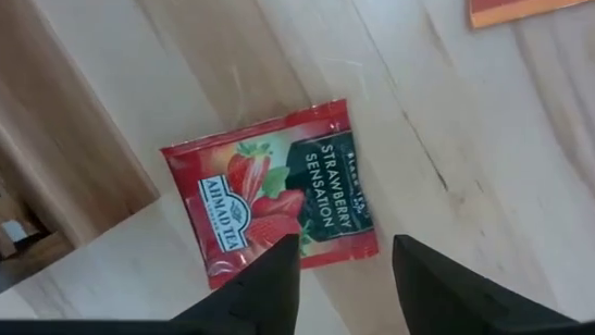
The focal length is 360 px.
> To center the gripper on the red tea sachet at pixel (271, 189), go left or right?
Looks like left.
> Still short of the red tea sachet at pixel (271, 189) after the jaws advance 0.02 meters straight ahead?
Yes
